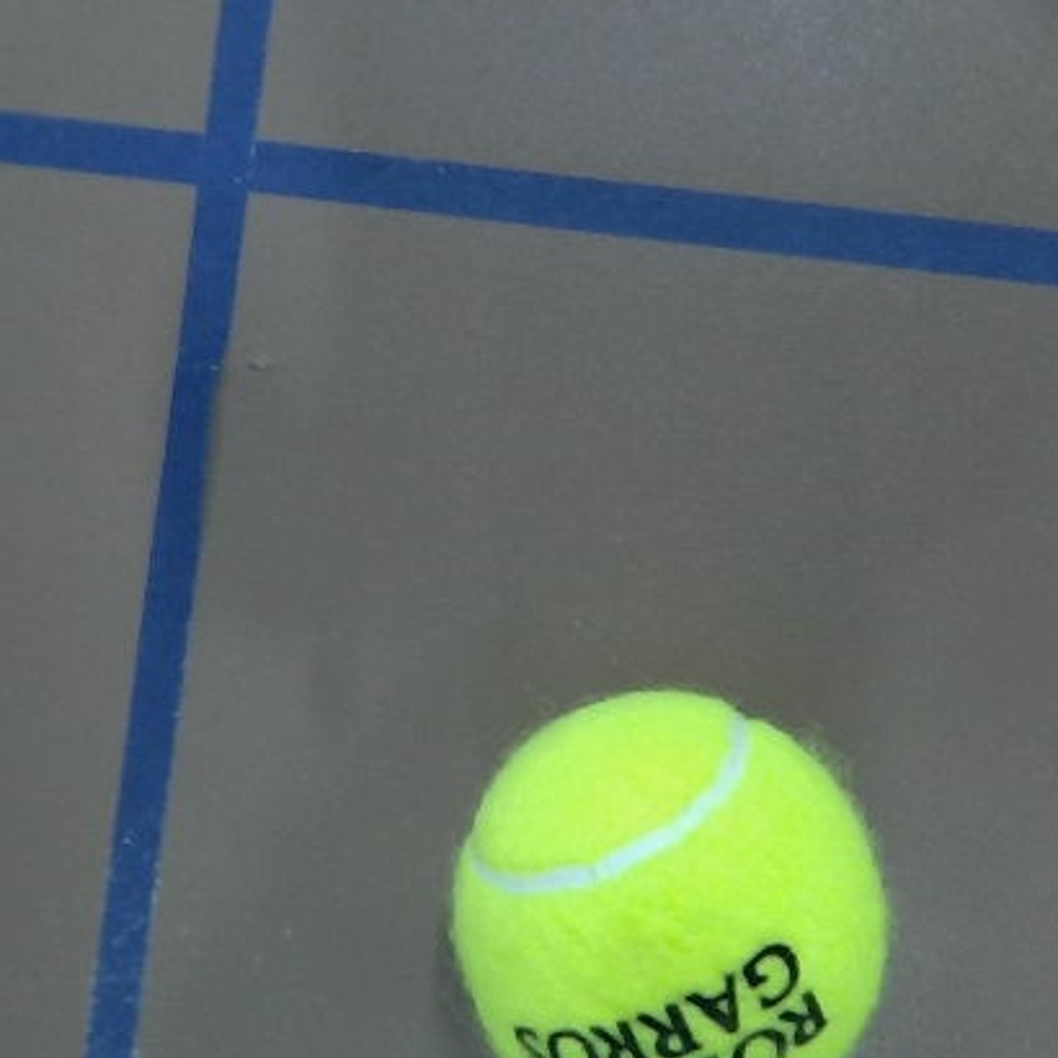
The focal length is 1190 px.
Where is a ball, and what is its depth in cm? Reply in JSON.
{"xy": [674, 914], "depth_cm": 16.7}
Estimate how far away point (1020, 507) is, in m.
0.222
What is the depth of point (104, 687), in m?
0.237
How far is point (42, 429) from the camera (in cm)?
23.6
